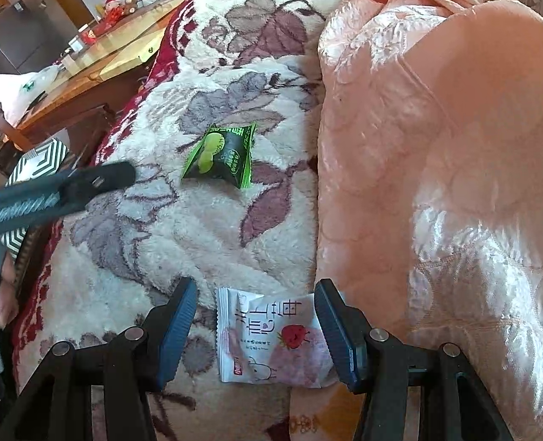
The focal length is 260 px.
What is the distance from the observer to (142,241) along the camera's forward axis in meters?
0.190

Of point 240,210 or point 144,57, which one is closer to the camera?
point 240,210

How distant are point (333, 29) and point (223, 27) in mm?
192

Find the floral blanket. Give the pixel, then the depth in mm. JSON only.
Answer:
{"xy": [174, 242], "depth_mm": 192}

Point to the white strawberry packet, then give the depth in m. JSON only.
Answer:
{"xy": [271, 339], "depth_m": 0.132}

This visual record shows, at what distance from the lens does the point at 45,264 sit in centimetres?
23.9

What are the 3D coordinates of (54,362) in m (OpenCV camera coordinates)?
(-0.065, 0.044, 0.049)

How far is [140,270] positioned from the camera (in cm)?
17.8

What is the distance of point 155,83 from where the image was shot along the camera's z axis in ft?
1.208

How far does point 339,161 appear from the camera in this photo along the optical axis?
179 mm

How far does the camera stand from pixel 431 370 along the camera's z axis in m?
0.062

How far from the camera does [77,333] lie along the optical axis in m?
0.173

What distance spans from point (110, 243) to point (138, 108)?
0.764ft

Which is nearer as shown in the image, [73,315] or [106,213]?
[73,315]

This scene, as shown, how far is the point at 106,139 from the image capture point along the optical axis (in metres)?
0.315

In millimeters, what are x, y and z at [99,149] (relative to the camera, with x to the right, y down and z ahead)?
(-244, -104, 304)

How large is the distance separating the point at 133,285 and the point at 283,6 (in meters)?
0.396

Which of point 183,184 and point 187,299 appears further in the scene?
point 183,184

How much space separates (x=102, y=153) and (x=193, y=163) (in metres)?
0.193
